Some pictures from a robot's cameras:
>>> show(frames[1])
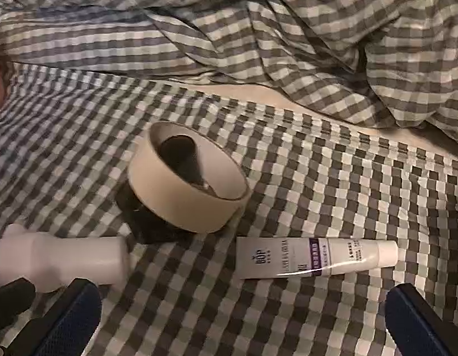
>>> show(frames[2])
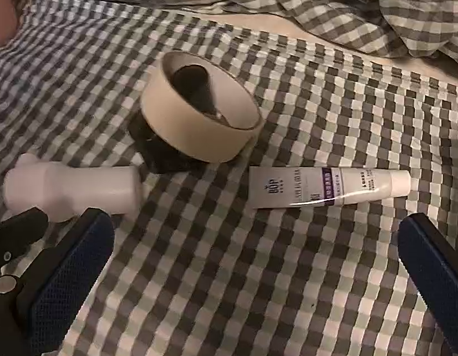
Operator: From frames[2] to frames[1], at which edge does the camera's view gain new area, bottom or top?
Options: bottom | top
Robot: top
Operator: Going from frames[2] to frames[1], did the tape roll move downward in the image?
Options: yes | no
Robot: yes
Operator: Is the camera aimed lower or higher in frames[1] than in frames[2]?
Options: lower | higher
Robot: higher
